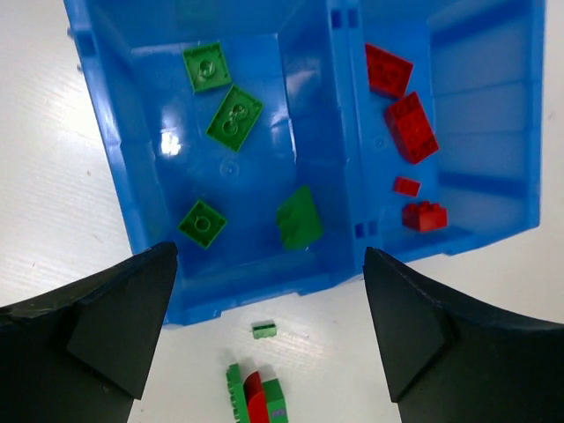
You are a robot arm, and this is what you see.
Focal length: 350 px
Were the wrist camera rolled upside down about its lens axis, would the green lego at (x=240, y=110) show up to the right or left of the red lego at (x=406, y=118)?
Right.

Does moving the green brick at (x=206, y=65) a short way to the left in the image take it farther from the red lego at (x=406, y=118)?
Yes.

